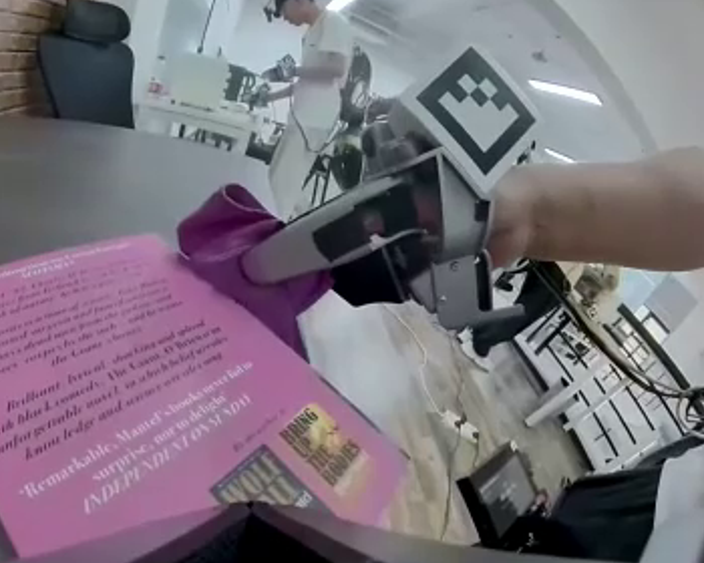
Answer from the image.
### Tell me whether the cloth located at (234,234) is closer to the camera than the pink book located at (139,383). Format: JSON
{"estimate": false}

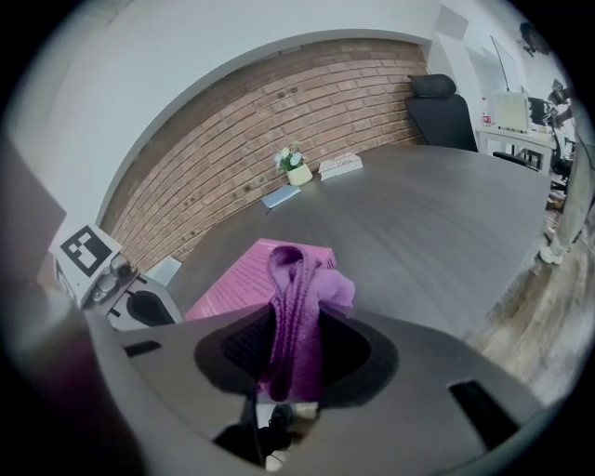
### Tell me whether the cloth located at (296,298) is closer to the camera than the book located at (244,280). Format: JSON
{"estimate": true}

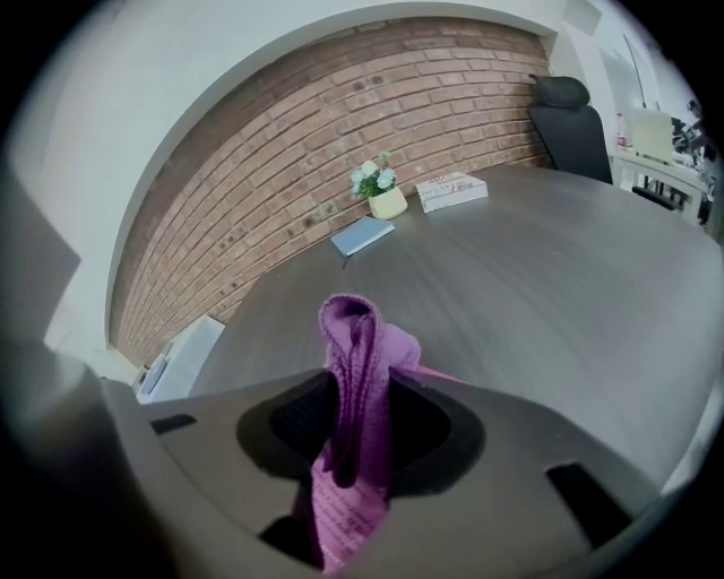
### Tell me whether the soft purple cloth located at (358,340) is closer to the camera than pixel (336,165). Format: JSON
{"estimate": true}

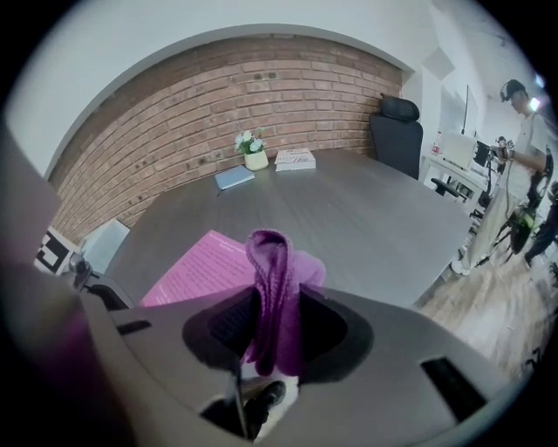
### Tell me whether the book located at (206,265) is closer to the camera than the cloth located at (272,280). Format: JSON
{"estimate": false}

